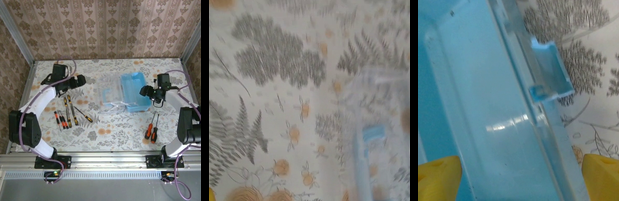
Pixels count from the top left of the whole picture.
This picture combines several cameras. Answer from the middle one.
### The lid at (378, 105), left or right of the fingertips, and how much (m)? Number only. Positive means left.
-0.103

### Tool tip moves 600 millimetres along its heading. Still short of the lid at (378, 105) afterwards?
no

